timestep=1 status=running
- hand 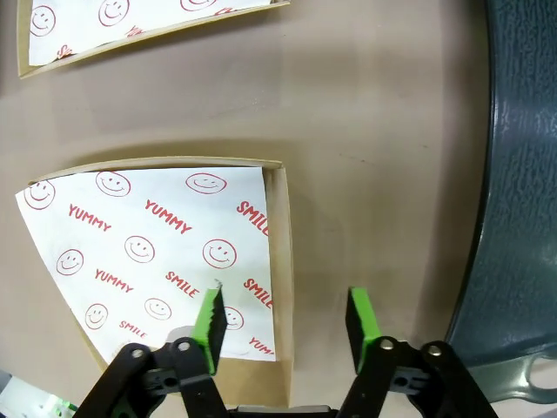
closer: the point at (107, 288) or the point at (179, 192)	The point at (179, 192)
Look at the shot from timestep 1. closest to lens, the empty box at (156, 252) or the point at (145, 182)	The point at (145, 182)
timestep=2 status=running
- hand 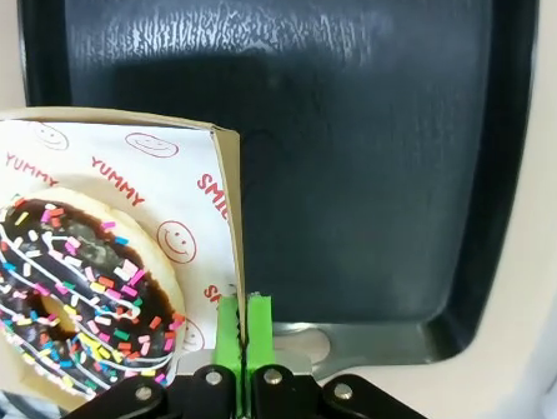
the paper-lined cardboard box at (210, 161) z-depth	13 cm
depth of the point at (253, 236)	29 cm
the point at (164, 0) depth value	23 cm
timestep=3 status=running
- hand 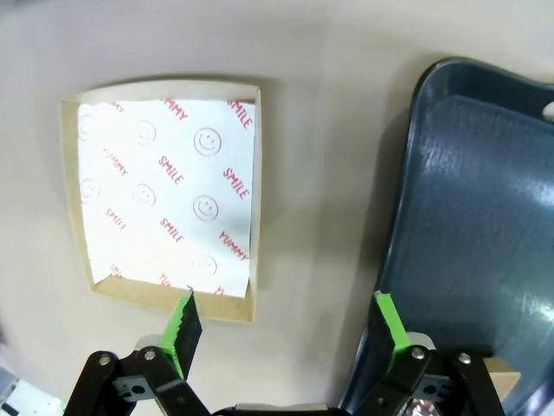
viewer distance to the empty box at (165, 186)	20 cm
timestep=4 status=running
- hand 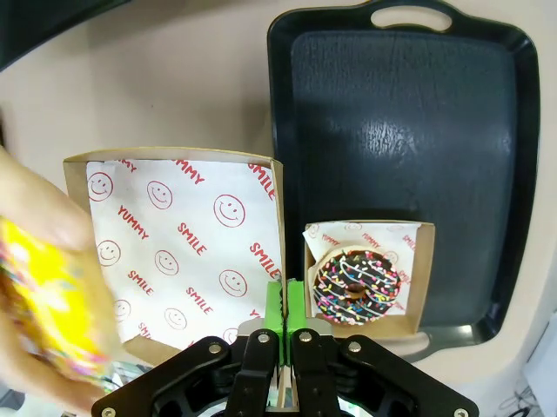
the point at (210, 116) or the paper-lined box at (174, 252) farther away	The point at (210, 116)
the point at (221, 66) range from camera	31 cm
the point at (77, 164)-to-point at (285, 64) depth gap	13 cm
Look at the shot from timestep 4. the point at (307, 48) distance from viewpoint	29 cm
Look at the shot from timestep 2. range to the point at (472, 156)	26 cm
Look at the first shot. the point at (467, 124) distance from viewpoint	13 cm
